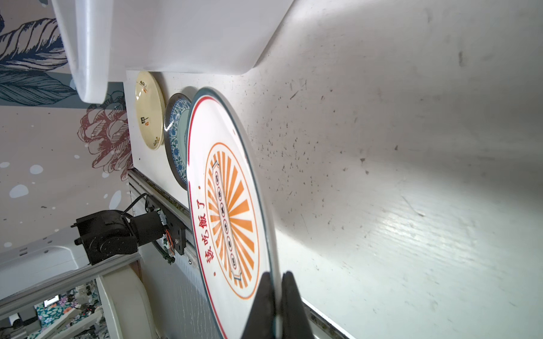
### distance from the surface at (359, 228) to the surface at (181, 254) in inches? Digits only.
16.0

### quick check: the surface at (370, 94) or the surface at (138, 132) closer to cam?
surface at (370, 94)

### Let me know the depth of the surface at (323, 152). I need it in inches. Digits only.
7.2

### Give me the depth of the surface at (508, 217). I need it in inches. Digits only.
4.3

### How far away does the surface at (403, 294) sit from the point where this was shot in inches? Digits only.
6.2

